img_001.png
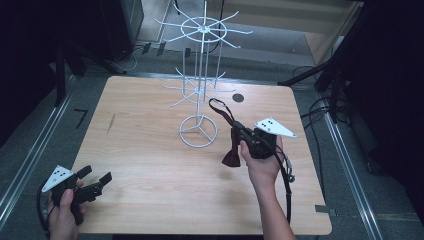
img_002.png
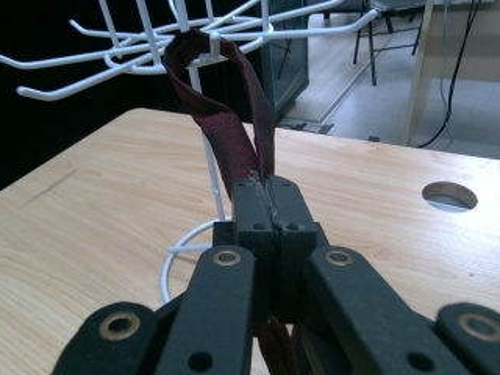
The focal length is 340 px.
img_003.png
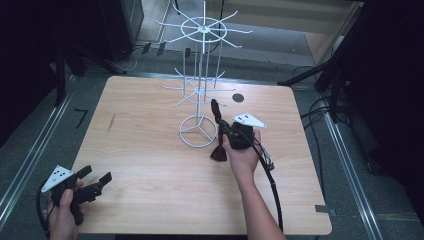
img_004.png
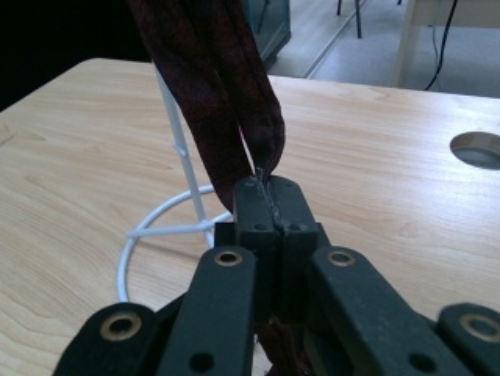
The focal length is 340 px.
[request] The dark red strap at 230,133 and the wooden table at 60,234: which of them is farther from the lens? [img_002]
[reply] The wooden table.
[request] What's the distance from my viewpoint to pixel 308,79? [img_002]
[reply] 219.9 centimeters or so.
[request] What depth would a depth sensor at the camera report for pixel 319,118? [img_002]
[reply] Somewhere near 190.2 centimeters.
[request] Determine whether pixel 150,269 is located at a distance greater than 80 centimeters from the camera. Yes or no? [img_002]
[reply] no
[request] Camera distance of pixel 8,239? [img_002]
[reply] That's 38.9 centimeters.
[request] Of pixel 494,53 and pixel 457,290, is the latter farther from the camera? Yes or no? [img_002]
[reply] no
